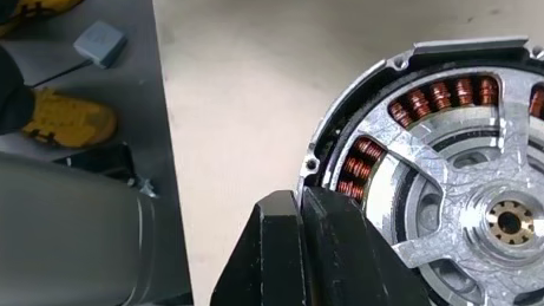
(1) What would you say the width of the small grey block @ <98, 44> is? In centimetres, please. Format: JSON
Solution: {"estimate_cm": 7.8}
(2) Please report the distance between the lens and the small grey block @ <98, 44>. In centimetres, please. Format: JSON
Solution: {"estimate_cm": 83.7}
